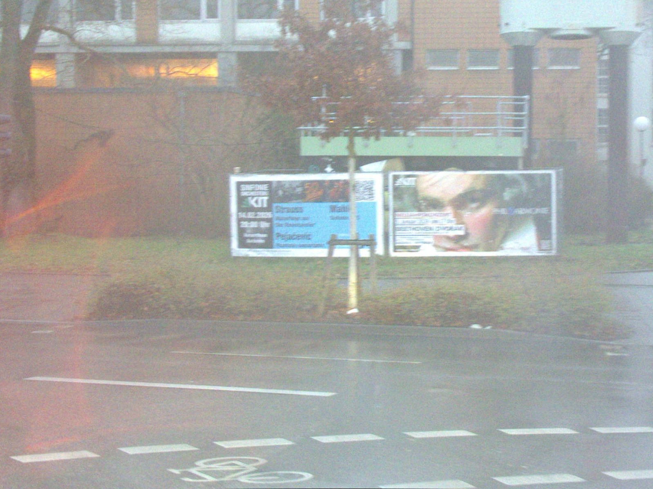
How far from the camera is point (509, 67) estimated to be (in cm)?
5657

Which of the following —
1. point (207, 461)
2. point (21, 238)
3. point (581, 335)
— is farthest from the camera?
point (21, 238)

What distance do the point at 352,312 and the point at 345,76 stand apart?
3334 millimetres

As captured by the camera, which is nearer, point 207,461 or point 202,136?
point 207,461

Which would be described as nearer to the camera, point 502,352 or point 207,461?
point 207,461

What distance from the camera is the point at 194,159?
44.6 metres

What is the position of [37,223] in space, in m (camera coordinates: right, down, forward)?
(-7.42, -0.52, 35.94)

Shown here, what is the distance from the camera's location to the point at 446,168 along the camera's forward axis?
29712mm

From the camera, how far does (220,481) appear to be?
8.38 m

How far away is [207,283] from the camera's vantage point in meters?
20.1

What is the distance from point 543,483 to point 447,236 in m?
20.4

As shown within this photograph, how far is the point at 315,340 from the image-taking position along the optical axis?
761 inches

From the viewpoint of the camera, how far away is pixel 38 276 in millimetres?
28975

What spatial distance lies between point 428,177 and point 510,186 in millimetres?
1688

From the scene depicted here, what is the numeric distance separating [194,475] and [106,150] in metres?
37.4

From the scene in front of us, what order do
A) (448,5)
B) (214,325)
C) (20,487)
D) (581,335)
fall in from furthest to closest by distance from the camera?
(448,5), (214,325), (581,335), (20,487)

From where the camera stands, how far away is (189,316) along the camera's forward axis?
20095mm

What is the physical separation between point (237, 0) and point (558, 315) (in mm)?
41226

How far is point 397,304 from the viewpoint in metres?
19.0

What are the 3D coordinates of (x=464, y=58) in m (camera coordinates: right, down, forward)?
(5.62, -7.50, 56.79)

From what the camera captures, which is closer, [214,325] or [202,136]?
[214,325]

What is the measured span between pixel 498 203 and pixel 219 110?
692 inches

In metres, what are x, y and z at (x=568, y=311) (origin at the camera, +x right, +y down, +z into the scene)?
(3.13, 0.86, 18.08)
